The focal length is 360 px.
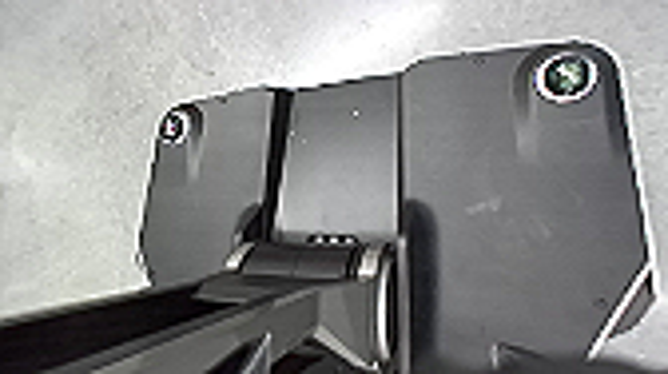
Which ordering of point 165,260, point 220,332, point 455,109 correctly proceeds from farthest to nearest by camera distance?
point 165,260 → point 455,109 → point 220,332

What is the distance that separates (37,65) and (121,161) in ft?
1.46

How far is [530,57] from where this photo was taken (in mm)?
406

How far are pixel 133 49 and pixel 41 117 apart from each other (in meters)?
0.40

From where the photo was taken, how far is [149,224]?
1.870ft

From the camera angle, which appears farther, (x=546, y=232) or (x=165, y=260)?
(x=165, y=260)

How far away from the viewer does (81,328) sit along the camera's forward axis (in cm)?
20.7

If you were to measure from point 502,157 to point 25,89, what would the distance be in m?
1.41

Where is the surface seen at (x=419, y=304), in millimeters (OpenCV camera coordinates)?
(93, 126, 385)

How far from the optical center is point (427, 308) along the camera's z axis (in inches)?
15.02

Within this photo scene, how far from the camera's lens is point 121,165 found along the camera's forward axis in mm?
1021

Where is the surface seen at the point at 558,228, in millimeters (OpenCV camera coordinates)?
(229, 43, 364)

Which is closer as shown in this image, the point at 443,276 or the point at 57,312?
the point at 57,312

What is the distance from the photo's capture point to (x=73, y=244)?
104.8 cm

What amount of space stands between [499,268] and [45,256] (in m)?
1.27

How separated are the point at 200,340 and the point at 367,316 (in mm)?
174

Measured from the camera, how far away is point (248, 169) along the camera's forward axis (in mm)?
521

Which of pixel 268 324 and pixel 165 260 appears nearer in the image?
pixel 268 324

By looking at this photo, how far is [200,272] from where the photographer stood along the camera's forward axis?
50.9cm

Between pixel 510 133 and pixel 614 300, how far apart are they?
0.621 ft

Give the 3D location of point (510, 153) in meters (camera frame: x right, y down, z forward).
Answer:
(0.195, -0.037, 0.394)

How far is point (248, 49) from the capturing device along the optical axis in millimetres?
883

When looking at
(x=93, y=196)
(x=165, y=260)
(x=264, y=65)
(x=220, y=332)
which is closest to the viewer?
(x=220, y=332)
